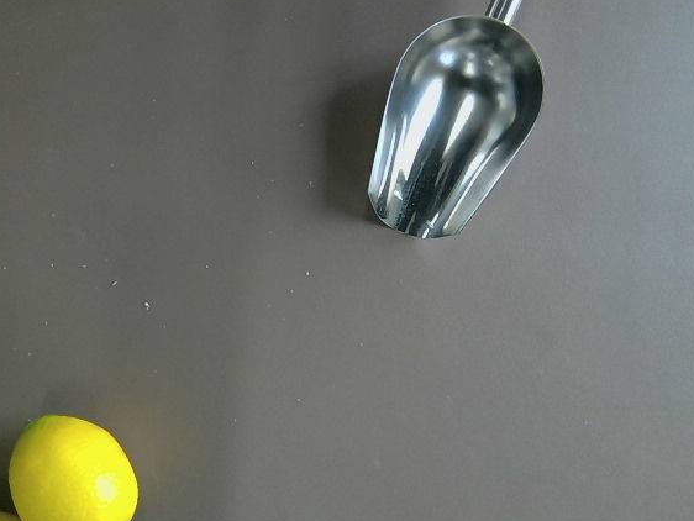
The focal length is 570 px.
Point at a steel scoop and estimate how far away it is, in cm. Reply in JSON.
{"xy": [463, 105], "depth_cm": 39.3}
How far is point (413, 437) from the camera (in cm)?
39.8
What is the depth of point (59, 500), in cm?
32.6
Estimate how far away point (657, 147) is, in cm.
41.6
